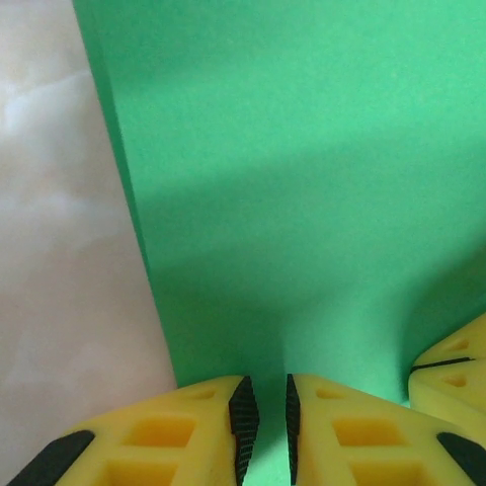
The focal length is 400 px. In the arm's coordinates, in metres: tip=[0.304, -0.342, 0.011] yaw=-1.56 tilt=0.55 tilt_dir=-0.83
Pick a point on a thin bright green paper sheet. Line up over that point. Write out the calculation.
Thin bright green paper sheet: at (320, 154)
Where the gripper would land: (264, 391)
Error right in the picture ≈ 0.011 m
Error up in the picture ≈ 0.055 m
Picture right, in the arm's axes = (cos(yaw), sin(yaw)) = (cos(-1.56), sin(-1.56)) = (0.011, -1.000)
Picture up, in the arm's axes = (-sin(yaw), cos(yaw)) = (1.000, 0.011)
Move = error right × picture right + error up × picture up = 0.011 × (0.011, -1.000) + 0.055 × (1.000, 0.011) = (0.055, -0.010) m
Goal = tip + move = (0.304, -0.342) + (0.055, -0.010) = (0.359, -0.352) m
Length of the move = √(0.055² + (-0.010)²) = 0.056 m
Lined up already (within 0.02 m)? 0.056 ≥ 0.02, so no
